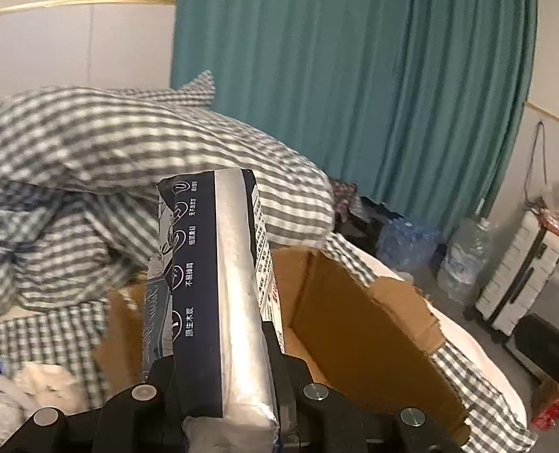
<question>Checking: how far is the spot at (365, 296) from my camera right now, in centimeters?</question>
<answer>35</answer>
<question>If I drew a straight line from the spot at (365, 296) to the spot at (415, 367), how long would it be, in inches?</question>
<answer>4</answer>
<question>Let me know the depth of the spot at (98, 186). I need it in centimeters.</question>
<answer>36</answer>
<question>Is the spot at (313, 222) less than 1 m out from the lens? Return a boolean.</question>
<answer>true</answer>
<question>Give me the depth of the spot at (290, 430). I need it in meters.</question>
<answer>0.07</answer>
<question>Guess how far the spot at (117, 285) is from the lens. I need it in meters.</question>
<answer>0.48</answer>
